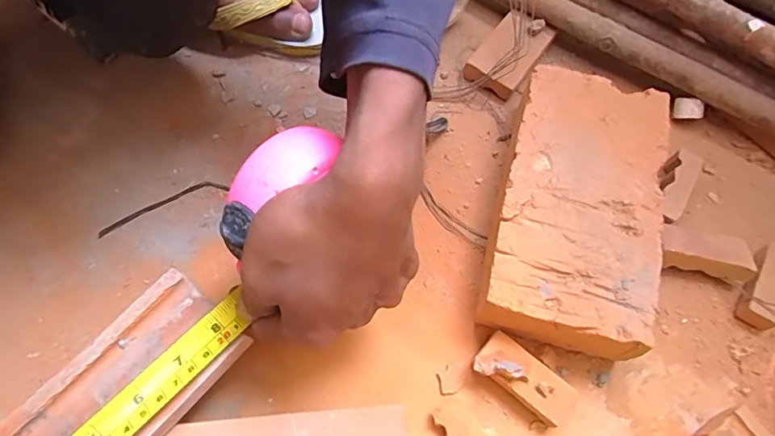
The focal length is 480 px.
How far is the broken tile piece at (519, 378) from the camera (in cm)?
29.7
